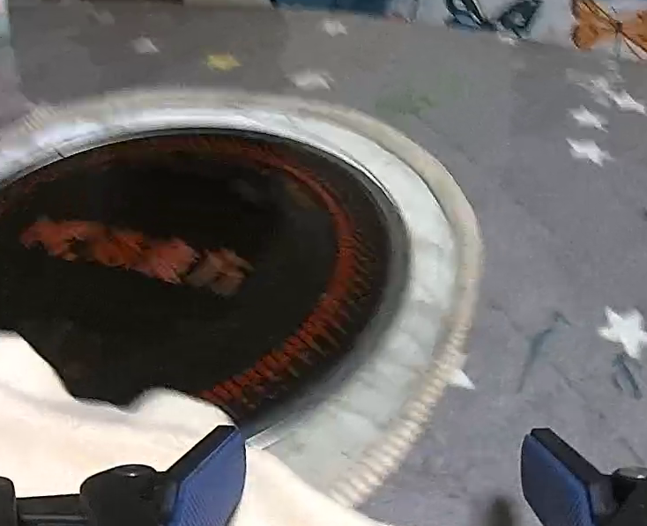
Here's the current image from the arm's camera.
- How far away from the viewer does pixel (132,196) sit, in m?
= 0.315
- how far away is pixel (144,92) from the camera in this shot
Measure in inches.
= 16.0
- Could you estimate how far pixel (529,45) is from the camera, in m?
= 0.477
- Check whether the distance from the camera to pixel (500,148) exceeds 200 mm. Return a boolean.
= true
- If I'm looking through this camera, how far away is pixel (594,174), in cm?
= 32.0
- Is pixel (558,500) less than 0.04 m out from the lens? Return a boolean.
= false
